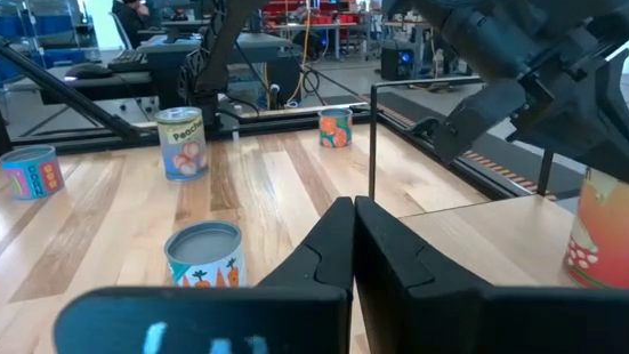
> How far sideways, vertically and forward or back is the low wooden shelf board @ x=484, y=223 from the tool tip in cm?
14.2 to the right / 12.5 down / 20.1 forward
